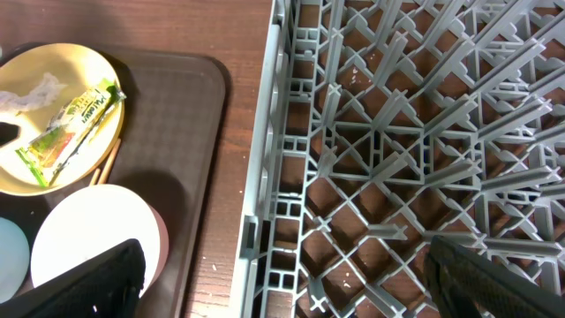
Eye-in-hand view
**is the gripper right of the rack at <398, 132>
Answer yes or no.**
No.

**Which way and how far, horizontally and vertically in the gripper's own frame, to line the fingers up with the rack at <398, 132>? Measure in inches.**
Right by 4.9 inches, then down by 1.2 inches.

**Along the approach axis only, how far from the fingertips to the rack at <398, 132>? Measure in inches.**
8.4 inches.

